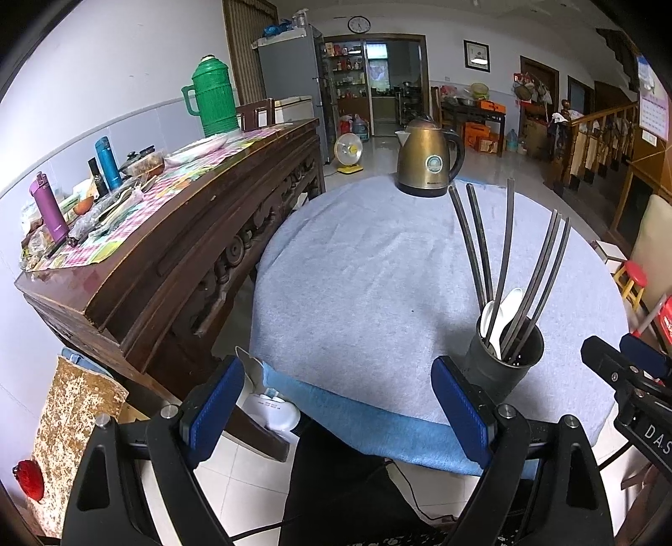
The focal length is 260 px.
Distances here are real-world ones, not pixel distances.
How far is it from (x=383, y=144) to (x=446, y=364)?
4124 millimetres

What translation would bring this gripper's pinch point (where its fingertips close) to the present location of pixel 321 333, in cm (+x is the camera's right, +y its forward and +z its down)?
(-1.9, 24.1, 3.1)

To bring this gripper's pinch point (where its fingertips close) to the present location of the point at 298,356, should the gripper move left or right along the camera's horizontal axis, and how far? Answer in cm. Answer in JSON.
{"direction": "left", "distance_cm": 5.0}

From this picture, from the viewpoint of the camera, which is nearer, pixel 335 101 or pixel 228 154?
pixel 228 154

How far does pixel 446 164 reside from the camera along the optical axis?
61.9 cm

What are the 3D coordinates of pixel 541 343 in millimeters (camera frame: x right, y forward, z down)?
(211, 198, 56)

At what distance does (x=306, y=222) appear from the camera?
618 millimetres

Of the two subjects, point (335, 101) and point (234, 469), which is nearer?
point (234, 469)

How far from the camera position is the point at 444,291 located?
404mm

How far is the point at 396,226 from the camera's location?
56.4cm

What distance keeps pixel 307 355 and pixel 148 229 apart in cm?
26.9

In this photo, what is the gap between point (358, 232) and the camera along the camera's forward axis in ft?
1.823

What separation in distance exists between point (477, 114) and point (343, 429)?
14.243 ft

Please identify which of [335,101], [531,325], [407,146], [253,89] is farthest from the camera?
[335,101]

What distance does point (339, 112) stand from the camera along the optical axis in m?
3.583

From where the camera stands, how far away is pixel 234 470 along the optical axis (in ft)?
2.285

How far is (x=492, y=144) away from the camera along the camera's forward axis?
3.114 metres

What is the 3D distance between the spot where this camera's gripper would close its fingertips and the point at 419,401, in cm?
20.2

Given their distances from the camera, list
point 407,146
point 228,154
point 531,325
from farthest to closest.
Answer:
point 407,146, point 228,154, point 531,325

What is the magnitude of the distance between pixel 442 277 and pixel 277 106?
1.591 meters

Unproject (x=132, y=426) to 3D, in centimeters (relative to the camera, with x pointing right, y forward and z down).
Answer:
(-6.9, 5.8, 4.7)

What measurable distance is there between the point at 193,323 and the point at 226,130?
2.246ft

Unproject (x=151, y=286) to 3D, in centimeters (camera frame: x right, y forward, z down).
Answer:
(-22.3, 25.7, -0.2)

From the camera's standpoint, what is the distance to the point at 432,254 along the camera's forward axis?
47.6cm

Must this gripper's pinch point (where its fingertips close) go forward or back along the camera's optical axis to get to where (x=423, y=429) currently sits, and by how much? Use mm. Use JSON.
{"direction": "forward", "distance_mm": 117}

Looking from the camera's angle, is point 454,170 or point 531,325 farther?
point 454,170

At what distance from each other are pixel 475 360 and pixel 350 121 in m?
4.302
